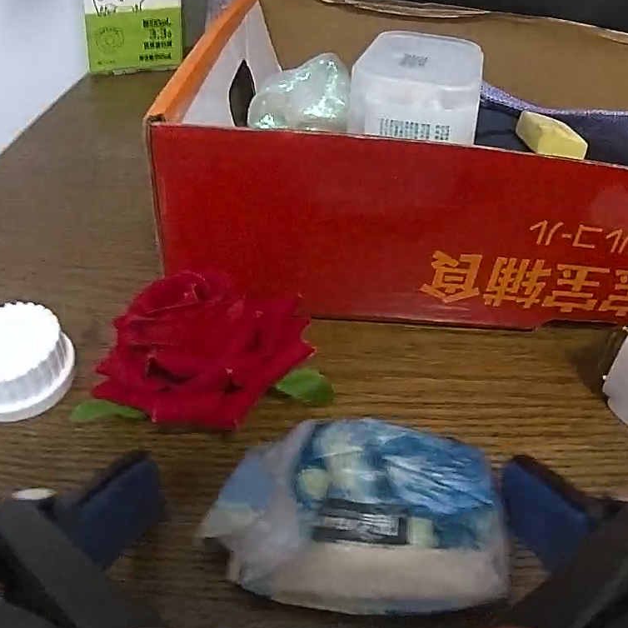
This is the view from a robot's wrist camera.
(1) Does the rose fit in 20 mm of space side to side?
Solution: no
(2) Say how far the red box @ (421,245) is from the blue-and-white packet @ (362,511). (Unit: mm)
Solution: 91 mm
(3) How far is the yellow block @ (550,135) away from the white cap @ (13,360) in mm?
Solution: 210 mm
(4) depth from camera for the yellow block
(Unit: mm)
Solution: 230 mm
